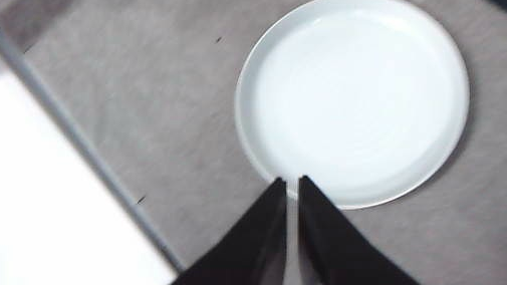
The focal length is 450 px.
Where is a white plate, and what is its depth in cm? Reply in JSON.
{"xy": [352, 93], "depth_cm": 38.1}
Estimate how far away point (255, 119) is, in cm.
38.9
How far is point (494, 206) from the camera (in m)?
0.328
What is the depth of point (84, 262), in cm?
37.8
